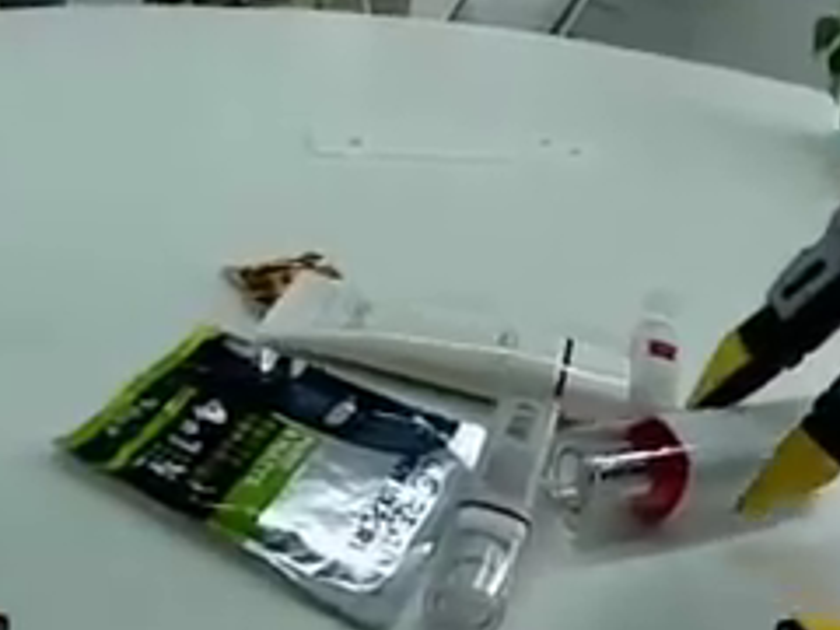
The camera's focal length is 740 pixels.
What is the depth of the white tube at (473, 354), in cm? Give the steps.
Actual size ≈ 19.0 cm
Edges: (276, 305), (629, 393)
Apparent size = √((629 - 276)² + (393 - 305)²) = 364 px
Distance = focal length · actual size / apparent size = 740 · 19.0 / 364 = 38.6 cm
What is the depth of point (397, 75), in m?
0.847
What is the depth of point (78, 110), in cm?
63.0
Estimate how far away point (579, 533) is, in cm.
30.3
